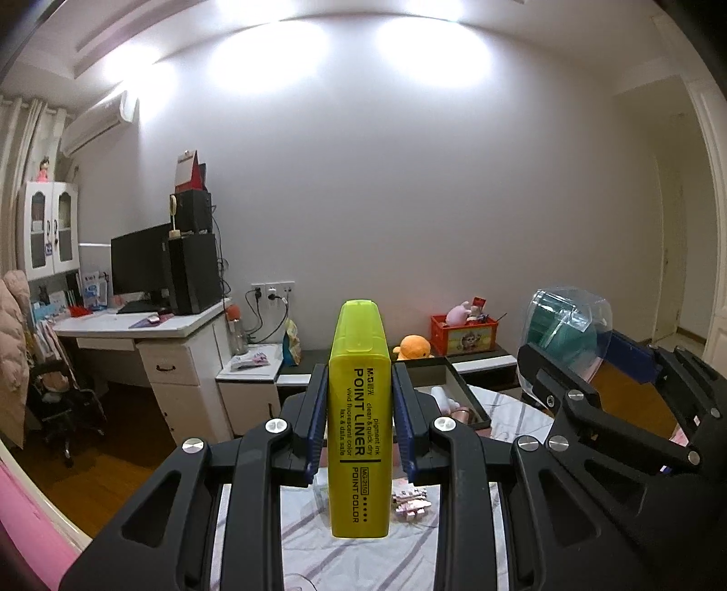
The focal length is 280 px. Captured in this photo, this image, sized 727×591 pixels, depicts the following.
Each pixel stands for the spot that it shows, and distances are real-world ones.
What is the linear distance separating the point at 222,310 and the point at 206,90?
1348 millimetres

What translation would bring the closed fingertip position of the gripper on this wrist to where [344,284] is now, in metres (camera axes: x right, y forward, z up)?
(-0.061, 1.318, 0.110)

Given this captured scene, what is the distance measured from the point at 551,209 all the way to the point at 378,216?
1.140 metres

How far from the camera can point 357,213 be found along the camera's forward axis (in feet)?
4.497

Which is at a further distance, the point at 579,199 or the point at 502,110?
the point at 579,199

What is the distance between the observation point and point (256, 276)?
1421mm

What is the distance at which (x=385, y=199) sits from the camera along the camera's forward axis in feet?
4.464

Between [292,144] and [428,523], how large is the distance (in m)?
1.544

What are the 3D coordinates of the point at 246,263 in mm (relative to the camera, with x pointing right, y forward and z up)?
(-586, 1405, 188)

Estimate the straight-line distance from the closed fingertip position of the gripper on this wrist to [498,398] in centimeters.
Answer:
45.8

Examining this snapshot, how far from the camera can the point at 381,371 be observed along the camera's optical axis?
0.101 metres

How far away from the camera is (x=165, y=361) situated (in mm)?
943

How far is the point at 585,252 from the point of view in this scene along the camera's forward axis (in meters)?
1.459

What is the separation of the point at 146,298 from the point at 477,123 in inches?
86.78

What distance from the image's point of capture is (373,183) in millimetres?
1340

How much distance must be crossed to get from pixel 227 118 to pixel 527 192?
1.800 m

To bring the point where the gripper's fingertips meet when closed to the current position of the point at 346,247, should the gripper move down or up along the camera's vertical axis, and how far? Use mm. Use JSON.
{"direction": "up", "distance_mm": 297}

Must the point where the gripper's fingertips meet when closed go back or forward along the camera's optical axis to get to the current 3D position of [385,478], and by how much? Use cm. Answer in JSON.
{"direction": "back", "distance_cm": 4.5}

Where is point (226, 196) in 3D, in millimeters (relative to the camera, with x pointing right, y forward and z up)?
(-696, 1319, 551)

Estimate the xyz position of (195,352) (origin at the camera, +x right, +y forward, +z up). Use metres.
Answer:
(-0.657, 0.996, -0.216)

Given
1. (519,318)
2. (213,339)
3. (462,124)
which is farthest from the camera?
(519,318)

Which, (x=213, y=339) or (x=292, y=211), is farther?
(x=292, y=211)

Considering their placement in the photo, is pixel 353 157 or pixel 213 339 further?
pixel 353 157

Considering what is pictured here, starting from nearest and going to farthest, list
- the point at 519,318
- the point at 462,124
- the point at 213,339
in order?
the point at 213,339 < the point at 462,124 < the point at 519,318

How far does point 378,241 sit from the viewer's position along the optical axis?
140.6 centimetres

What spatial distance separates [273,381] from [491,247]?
1327 mm

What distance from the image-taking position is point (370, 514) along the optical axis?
80 mm
